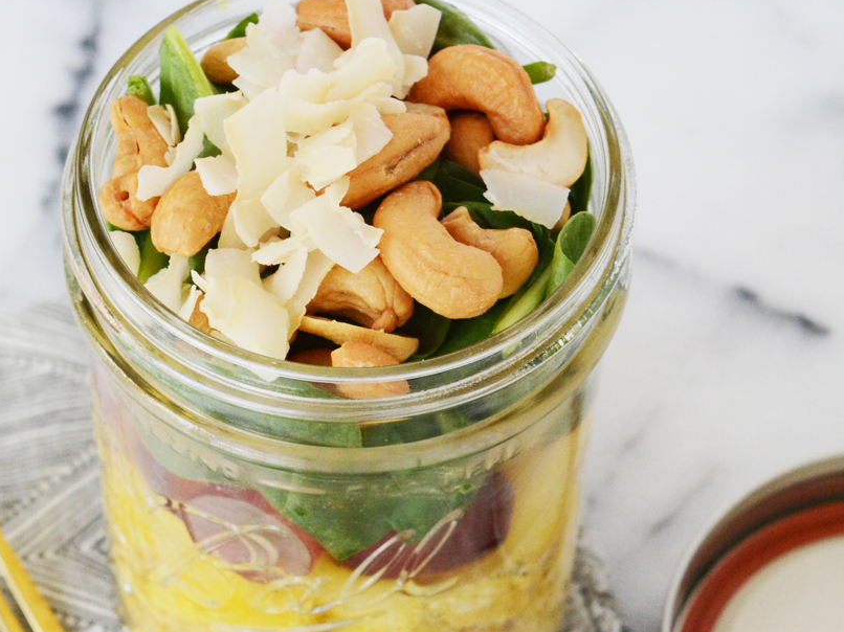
- From where the camera sits, does pixel <790, 281> lie nearer than the cashew nut @ <483, 90>? Write 1 for yes and 0 for no.
= 0
- Would you say pixel <287, 583> or pixel <662, 270> is farther from the camera?
= pixel <662, 270>
- Find the depth of the glass mason jar @ <338, 489>. I need it in inches. Number only.
= 13.4
- How far back from the lens is pixel <468, 96>, in inches? Number only.
= 13.6
